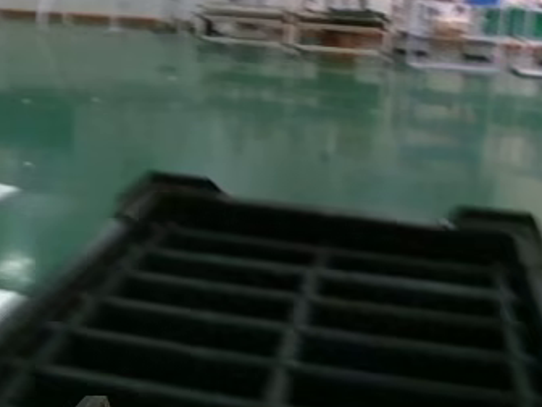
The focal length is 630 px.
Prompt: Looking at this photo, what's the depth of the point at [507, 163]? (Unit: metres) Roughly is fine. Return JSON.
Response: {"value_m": 3.3}

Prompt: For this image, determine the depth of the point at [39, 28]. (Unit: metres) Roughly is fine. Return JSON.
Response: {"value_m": 6.4}

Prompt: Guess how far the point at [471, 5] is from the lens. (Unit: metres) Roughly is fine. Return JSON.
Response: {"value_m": 5.1}

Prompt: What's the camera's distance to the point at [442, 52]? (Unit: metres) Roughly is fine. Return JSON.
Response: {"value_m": 5.5}

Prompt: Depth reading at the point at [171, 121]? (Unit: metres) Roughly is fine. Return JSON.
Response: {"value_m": 3.9}

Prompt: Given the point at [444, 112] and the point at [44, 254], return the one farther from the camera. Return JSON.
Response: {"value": "point at [444, 112]"}

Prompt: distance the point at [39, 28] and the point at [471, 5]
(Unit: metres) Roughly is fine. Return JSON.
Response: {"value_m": 4.3}

